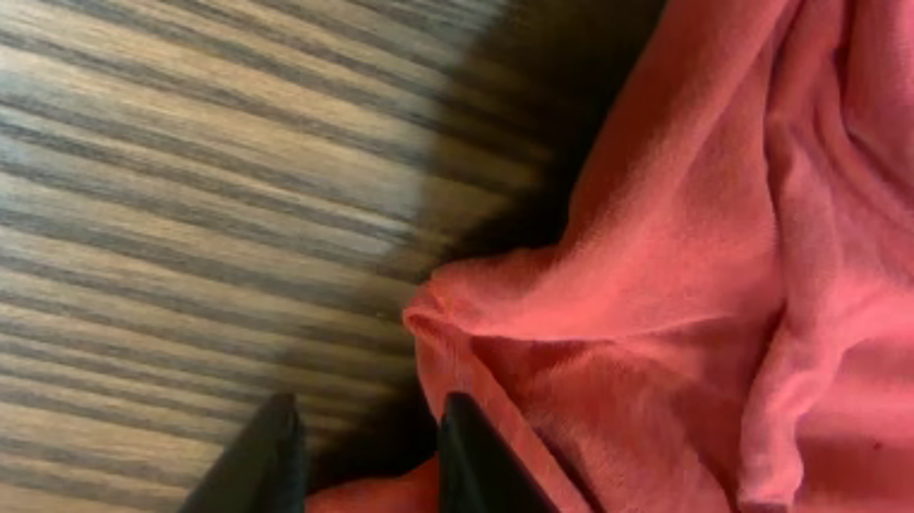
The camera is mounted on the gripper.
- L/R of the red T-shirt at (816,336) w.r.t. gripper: Right.
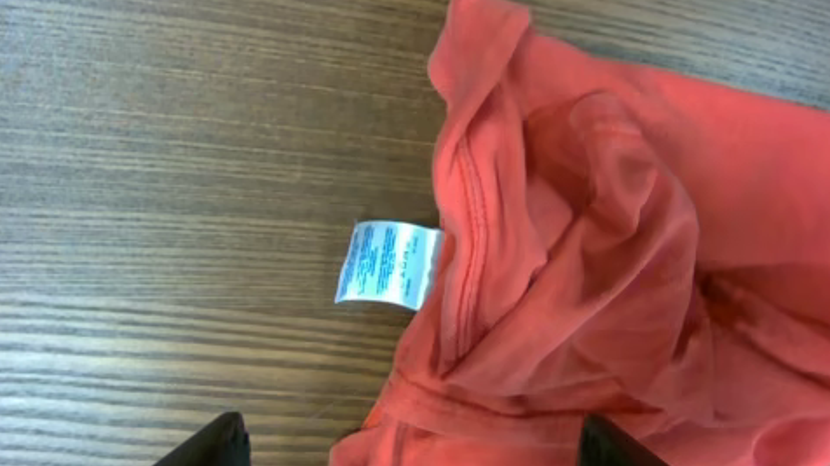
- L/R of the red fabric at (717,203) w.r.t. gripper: Right.
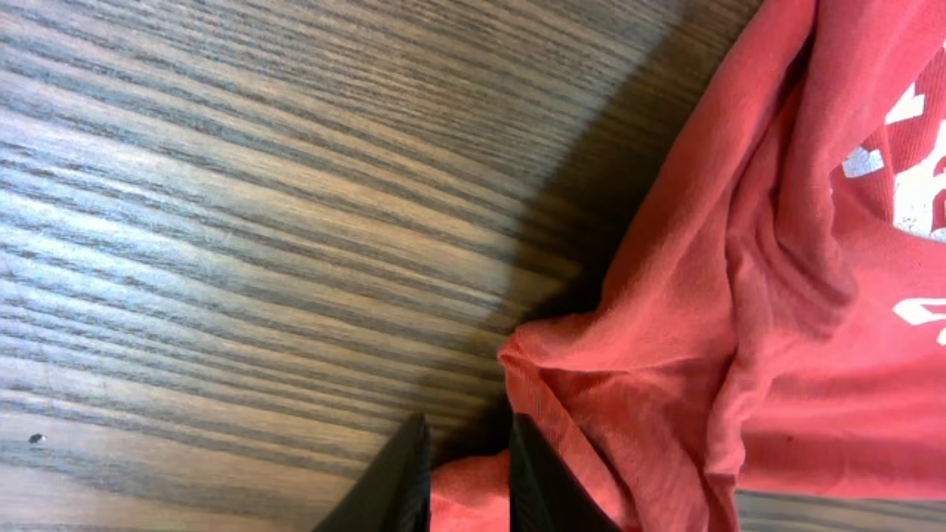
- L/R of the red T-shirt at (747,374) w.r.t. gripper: Right.
